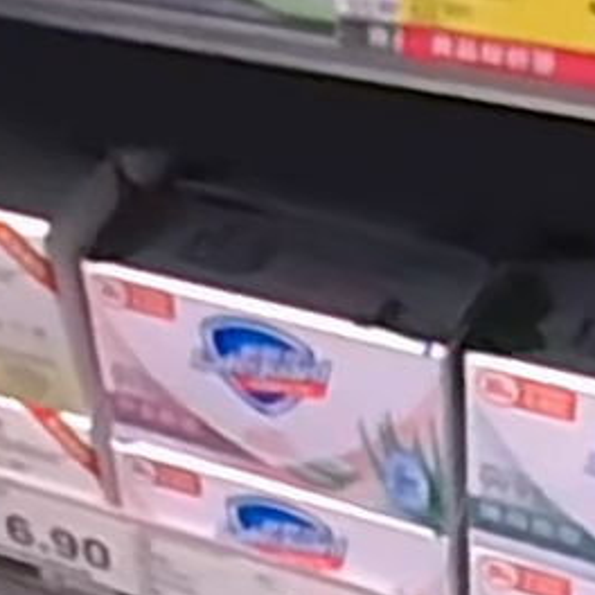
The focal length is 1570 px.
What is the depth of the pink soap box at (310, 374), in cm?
40.7
